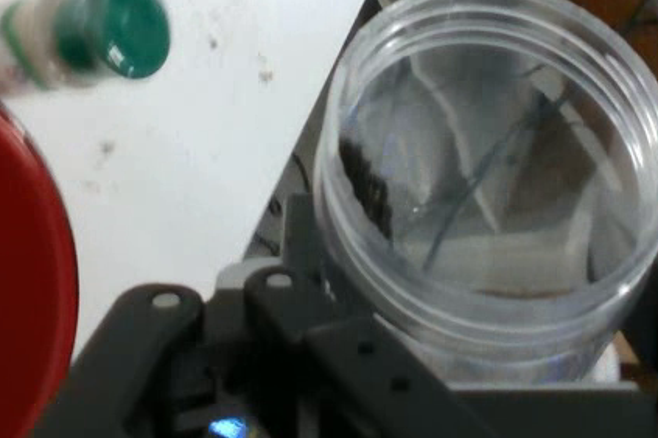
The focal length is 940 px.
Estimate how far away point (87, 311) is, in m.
0.416
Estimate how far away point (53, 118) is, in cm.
41.5
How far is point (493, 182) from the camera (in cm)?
18.8
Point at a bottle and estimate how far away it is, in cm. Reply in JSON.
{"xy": [64, 36], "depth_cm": 31.6}
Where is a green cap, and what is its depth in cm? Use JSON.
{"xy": [112, 25], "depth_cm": 30.9}
